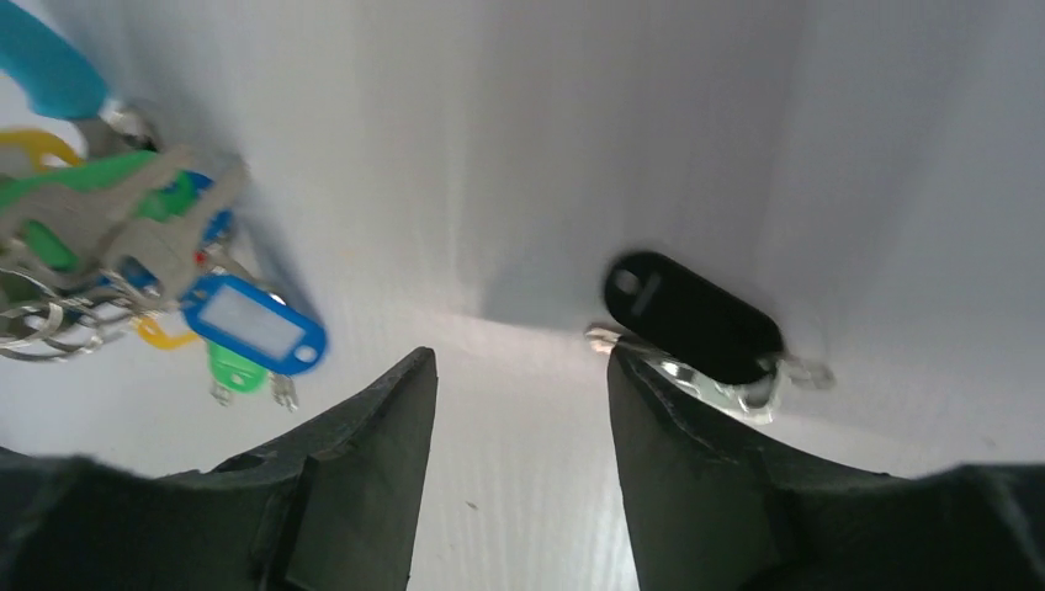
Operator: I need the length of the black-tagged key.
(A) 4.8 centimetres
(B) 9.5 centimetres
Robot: A
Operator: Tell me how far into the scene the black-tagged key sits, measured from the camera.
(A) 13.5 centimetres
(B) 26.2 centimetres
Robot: A
